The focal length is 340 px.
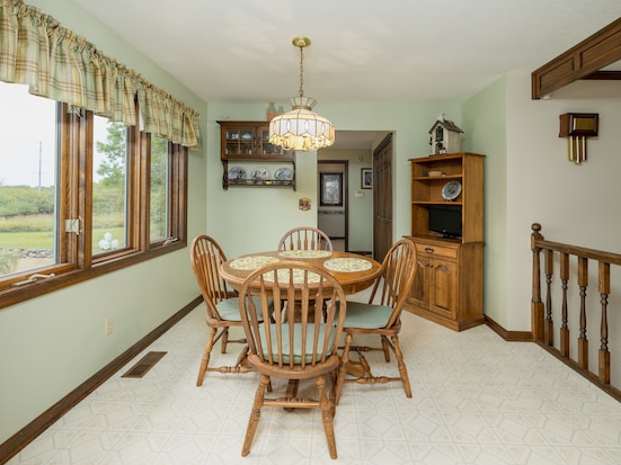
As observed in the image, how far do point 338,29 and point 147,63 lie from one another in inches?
63.5

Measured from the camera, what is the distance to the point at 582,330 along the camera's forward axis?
2.36m

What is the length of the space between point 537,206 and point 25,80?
3.67m

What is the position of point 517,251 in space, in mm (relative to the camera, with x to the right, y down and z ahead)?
(1885, 174, 3061)

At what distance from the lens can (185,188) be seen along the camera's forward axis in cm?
364

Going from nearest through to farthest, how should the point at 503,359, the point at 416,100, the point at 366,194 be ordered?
the point at 503,359
the point at 416,100
the point at 366,194

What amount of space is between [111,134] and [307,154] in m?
2.23

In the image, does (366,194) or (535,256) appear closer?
(535,256)

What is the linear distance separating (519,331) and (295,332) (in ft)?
7.60

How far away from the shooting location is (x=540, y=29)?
2295 millimetres

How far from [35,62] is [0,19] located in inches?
7.2

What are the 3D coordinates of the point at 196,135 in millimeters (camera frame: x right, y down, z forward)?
(-1227, -1045, 3672)

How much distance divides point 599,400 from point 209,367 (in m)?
2.47

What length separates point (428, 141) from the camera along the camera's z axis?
4.09m

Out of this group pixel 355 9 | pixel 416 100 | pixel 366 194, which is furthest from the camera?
pixel 366 194

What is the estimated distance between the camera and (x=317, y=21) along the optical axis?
223cm

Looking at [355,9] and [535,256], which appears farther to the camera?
[535,256]

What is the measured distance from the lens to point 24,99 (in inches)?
69.6

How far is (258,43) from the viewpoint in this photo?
2.52 meters

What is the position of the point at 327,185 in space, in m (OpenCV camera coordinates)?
(0.38, -1.06, 7.61)

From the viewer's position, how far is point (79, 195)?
6.84 ft

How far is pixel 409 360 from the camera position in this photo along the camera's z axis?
2.56 metres

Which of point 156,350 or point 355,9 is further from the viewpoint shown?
point 156,350
